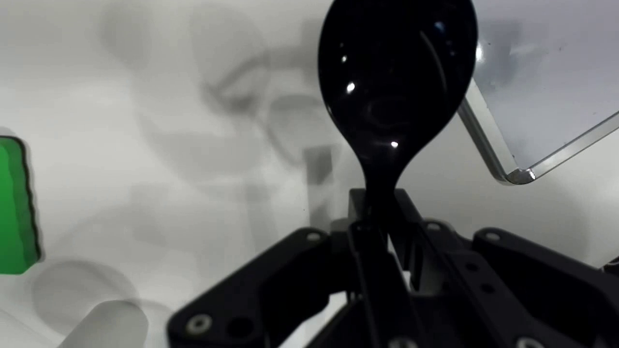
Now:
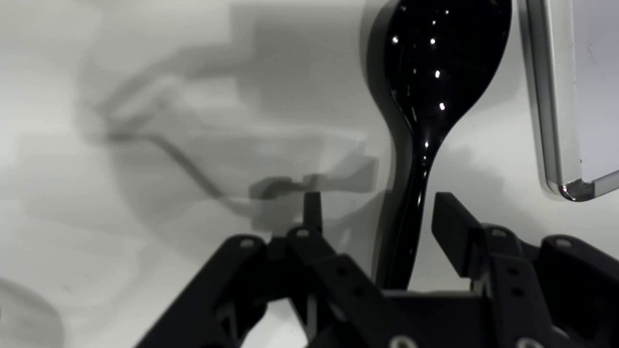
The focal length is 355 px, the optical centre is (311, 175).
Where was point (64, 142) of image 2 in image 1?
[172, 214]
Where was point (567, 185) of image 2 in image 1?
[510, 174]
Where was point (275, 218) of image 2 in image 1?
hidden
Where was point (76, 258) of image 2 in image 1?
[188, 282]
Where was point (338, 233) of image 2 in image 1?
hidden
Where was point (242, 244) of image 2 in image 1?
on the gripper
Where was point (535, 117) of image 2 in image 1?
[468, 135]
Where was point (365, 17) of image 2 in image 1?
hidden
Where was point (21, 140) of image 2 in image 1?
[150, 217]
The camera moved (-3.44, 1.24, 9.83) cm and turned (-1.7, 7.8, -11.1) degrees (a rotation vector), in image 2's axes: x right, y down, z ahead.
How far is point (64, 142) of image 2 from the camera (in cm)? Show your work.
In image 1: (172, 214)
Lens distortion: small
With the camera's turn undone = (172, 214) rotated by (1.7, -7.8, 11.1) degrees = (109, 172)
Disparity in x = 109 - 64 = 45 px
Pixels from centre = 109 - 311 = -202 px
Depth = (focal length × move right - pixels from centre × move ahead) / disparity = (355 × (-3.44) - (-202) × 9.83) / 45 = (-1221.2 - (-1985.66)) / 45 = 764.46 / 45 = 17.0 cm
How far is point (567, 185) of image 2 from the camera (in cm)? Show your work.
In image 1: (510, 174)
Lens distortion: small
With the camera's turn undone = (510, 174) rotated by (1.7, -7.8, 11.1) degrees = (449, 195)
Disparity in x = 449 - 567 = -118 px
Pixels from centre = 449 - 311 = 138 px
Depth = (focal length × move right - pixels from centre × move ahead) / disparity = (355 × (-3.44) - 138 × 9.83) / (-118) = (-1221.2 - 1356.54) / (-118) = -2577.74 / (-118) = 21.8 cm
